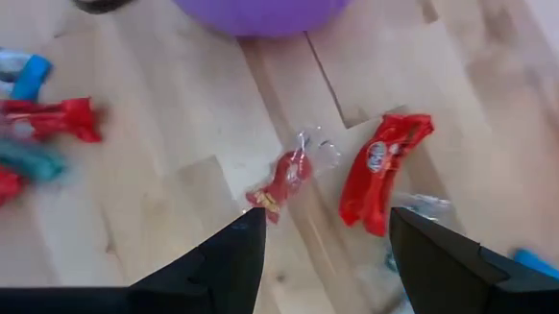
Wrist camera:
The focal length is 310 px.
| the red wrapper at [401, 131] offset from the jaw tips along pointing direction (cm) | 9.4 |
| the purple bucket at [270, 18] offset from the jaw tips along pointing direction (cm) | 8.6 |
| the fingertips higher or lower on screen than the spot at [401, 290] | higher |
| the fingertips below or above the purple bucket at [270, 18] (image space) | below |
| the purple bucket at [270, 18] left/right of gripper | left |
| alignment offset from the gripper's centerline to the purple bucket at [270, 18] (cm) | 3.0 left; 7.3 up |
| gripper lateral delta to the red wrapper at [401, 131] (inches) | 1.9 right |
